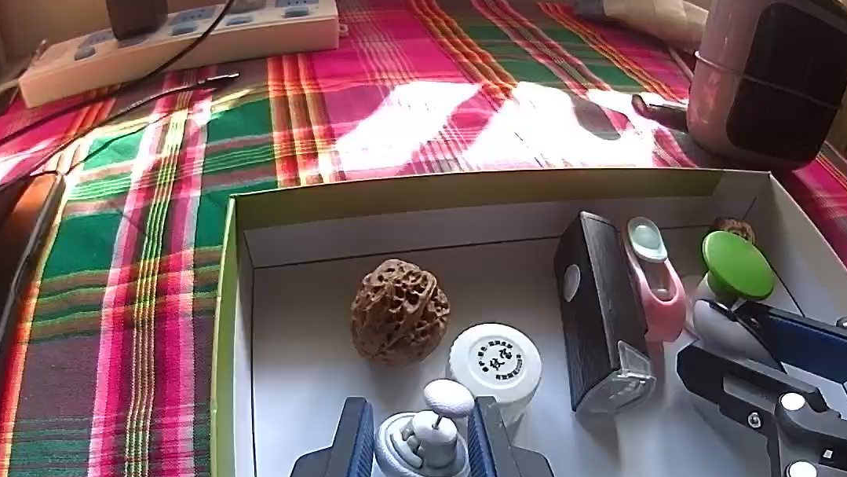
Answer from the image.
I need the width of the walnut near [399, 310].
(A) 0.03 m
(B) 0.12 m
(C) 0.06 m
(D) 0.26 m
A

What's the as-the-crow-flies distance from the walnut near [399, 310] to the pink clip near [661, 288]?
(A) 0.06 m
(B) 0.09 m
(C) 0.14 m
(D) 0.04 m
B

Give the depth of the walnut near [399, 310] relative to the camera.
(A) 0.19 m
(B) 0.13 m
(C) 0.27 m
B

